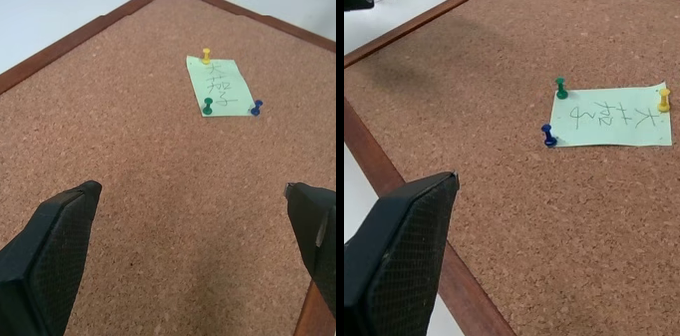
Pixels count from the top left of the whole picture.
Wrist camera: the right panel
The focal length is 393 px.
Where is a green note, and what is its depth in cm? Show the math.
Location: (612, 117)
Edges: (549, 123), (668, 114)
Apparent size = √((668 - 549)² + (123 - 114)²) = 119 px
True size ≈ 7.5 cm
Distance = focal length · true size / apparent size = 393 · 7.5 / 119 = 24.8 cm
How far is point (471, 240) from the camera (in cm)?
20.7
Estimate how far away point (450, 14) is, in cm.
37.7
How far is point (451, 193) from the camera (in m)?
0.101
